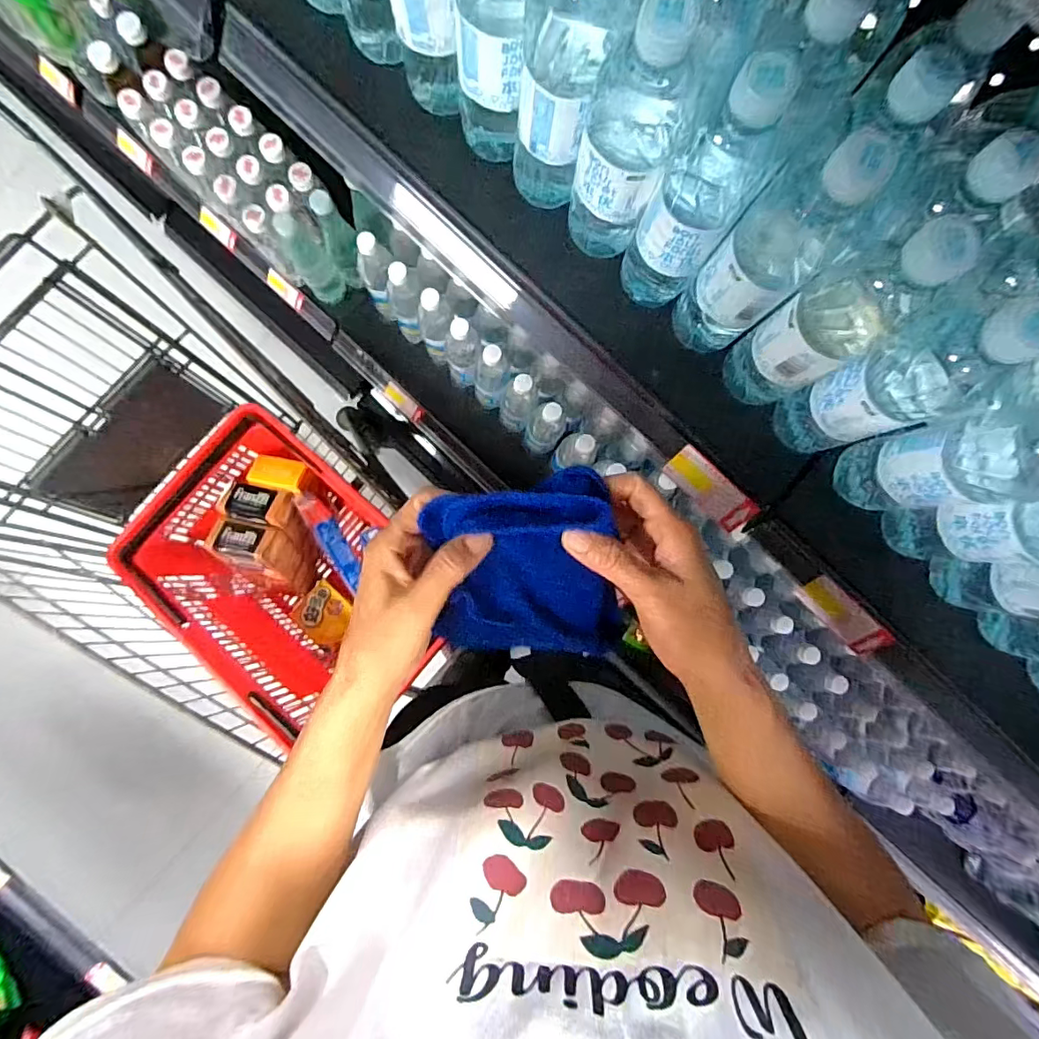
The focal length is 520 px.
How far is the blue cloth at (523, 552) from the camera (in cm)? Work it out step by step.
Opposite edges: (420, 535), (619, 535)
Actual size: about 12.8 cm
Size in the image = 619 - 420 = 199 px
Depth = focal length * actual size / size in the image = 520 * 12.8 / 199 = 33.4 cm
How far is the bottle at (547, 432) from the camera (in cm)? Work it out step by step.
Opposite edges: (560, 404), (529, 451)
Actual size: about 9.8 cm
Size in the image = sqrt((560 - 529)^2 + (451 - 404)^2) = 56 px
Depth = focal length * actual size / size in the image = 520 * 9.8 / 56 = 91.0 cm
